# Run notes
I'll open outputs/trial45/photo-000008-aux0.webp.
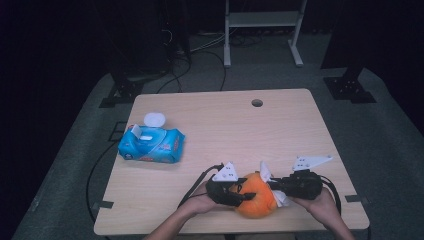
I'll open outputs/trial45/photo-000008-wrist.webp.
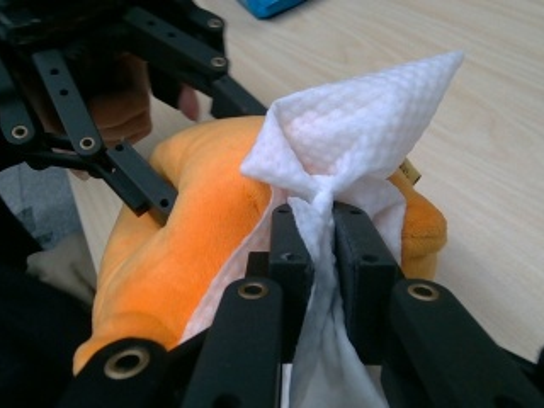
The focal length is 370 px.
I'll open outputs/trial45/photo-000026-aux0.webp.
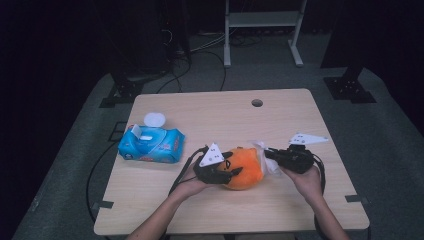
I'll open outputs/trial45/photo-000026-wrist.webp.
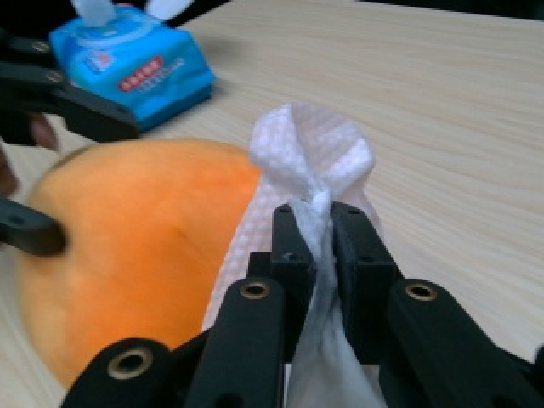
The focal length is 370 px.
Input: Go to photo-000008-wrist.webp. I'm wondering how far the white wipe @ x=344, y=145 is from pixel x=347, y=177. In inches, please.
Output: 0.4
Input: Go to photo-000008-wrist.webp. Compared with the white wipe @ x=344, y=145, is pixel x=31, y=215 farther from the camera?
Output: Yep.
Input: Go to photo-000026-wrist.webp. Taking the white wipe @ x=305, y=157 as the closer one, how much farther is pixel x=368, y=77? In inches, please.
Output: 9.5
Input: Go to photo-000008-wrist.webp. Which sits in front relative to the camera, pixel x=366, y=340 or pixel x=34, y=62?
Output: pixel x=366, y=340
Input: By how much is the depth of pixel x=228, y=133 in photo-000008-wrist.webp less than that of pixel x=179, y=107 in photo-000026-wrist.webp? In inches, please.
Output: 9.4
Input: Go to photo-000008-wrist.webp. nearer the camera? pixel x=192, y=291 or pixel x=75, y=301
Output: pixel x=192, y=291
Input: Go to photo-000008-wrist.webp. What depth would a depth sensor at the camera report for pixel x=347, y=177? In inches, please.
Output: 4.2
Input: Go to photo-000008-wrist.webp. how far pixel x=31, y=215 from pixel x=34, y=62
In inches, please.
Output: 56.5
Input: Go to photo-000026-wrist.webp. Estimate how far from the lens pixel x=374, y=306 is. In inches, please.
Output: 2.9
